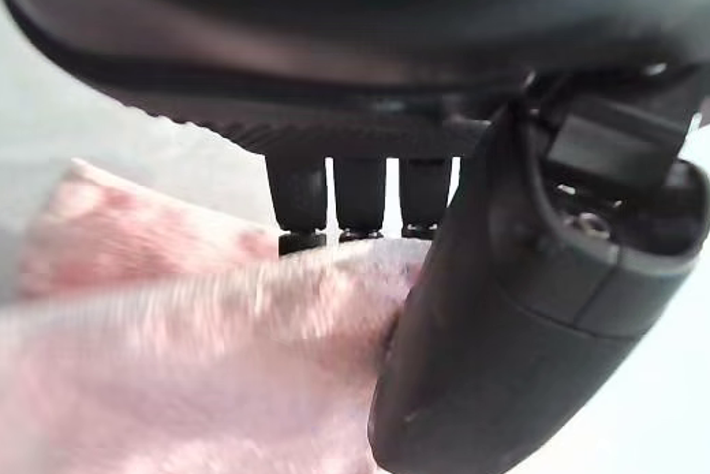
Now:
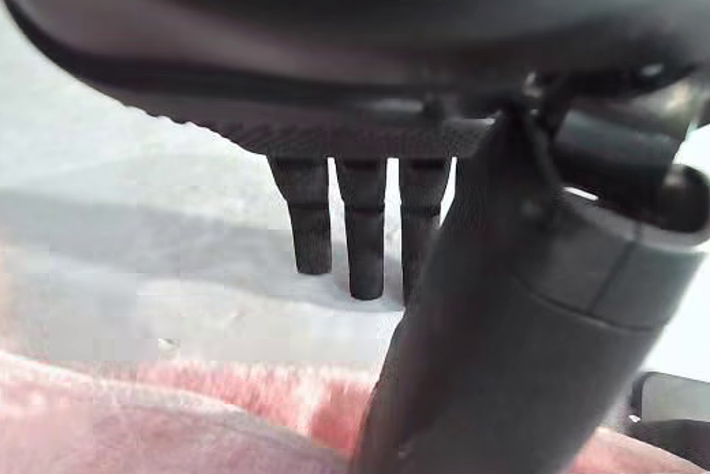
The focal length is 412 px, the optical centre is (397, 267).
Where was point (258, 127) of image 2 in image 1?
on the gripper
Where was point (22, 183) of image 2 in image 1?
hidden
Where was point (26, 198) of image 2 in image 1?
hidden
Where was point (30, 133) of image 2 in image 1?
hidden
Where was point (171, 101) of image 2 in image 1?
on the gripper
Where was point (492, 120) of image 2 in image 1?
on the gripper
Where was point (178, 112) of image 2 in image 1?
on the gripper
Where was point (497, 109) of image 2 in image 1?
on the gripper
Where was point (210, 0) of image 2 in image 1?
on the gripper
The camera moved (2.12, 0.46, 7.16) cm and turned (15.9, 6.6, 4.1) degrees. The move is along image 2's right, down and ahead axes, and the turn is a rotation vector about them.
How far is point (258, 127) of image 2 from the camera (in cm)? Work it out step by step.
In image 1: it moves with the camera, so can't triangulate
Estimated depth ≈ 5.8 cm
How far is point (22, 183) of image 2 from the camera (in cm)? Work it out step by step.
In image 1: hidden, so can't triangulate
Estimated depth ≈ 26.1 cm
